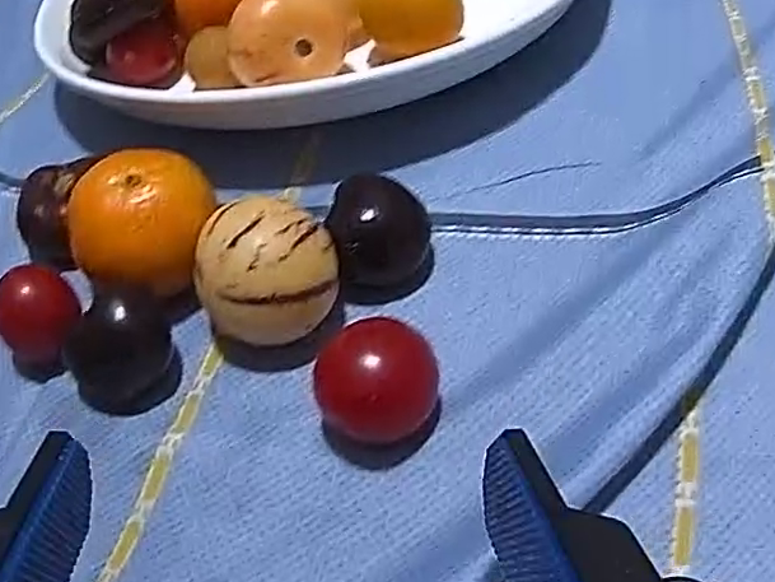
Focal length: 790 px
Suppose someone pokes the striped yellow melon so it slides right in the picture; does it go away from the centre or toward the centre of the frame?
toward the centre
If the striped yellow melon were knocked straight sideways toward the farther of the photo's left and right edges, which edge would it head for, right or left?
right
